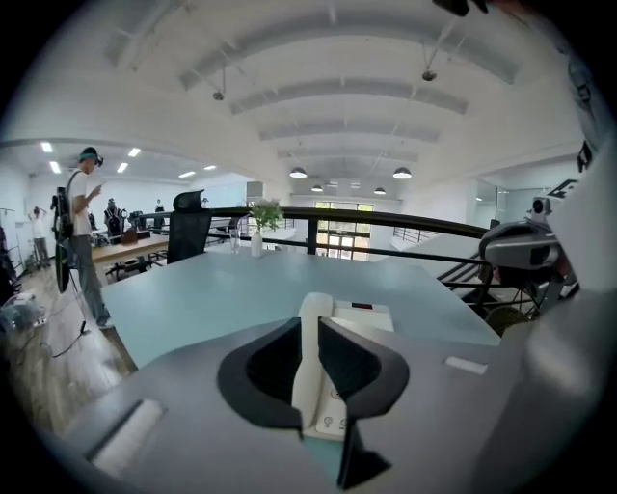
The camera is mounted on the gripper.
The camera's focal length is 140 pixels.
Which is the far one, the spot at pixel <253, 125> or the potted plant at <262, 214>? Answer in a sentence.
Seen from the camera, of the spot at pixel <253, 125> and the potted plant at <262, 214> the further one is the spot at pixel <253, 125>.
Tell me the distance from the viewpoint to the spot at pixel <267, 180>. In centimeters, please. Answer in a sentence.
Looking through the camera, the spot at pixel <267, 180> is about 482.5 centimeters away.
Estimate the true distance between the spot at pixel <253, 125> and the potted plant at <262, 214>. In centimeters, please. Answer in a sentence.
Measured point to point, the spot at pixel <253, 125> and the potted plant at <262, 214> are 441.0 centimeters apart.
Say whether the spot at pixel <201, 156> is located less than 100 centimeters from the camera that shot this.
no
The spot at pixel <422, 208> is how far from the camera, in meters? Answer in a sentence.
Measured from the camera, the spot at pixel <422, 208> is 4.410 meters away.
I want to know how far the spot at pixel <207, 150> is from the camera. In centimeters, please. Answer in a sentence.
The z-distance from the camera to the spot at pixel <207, 150> is 247.9 centimeters.
